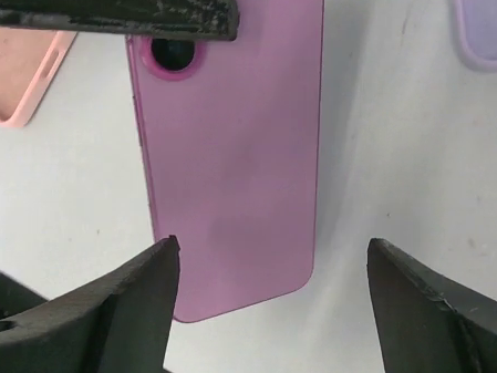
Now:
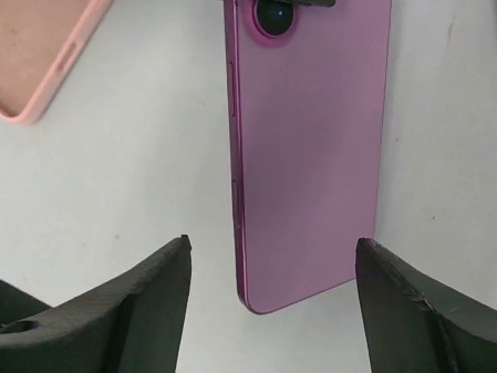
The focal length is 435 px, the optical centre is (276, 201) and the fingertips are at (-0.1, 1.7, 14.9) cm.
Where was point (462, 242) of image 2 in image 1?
[416, 240]
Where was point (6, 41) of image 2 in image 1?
out of view
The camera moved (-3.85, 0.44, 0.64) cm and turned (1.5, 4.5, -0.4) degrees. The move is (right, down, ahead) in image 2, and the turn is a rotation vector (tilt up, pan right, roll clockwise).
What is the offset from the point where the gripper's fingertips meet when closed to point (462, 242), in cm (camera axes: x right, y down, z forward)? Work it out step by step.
Match in image 1: (416, 240)
Lens distortion: small
Without the rotation = (416, 240) rotated by (-1.5, -4.5, 0.4) degrees = (379, 251)
Disparity in x = 379 - 462 = -83 px
Pixels from centre = 379 - 276 = 103 px
Depth = (focal length × move right - pixels from centre × move ahead) / disparity = (435 × (-3.85) - 103 × 0.64) / (-83) = (-1674.75 - 65.92) / (-83) = -1740.67 / (-83) = 21.0 cm
Right of the camera = (x - centre x) × depth / focal length = (462 - 276) × 21.0 / 435 = 9.0 cm
Down from the camera = (y - centre y) × depth / focal length = (242 - 201) × 21.0 / 435 = 2.0 cm
From the fingertips = (right, down, depth) - fingertips = (9.0, 2.0, 21.0) - (-0.1, 1.7, 14.9) = (9.1, 0.3, 6.1) cm
If I closed now, would that point be between the fingertips? no
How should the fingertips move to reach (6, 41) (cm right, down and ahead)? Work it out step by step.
Match in image 1: out of view, so can't triangulate
Depth ≈ 26.9 cm
Right of the camera ≈ -17.0 cm
Down from the camera ≈ -10.0 cm
From the fingertips = (right, down, depth) - fingertips = (-17.0, -10.0, 26.9) - (-0.1, 1.7, 14.9) = (-16.9, -11.7, 12.0) cm
If I closed now, would that point be between the fingertips? no
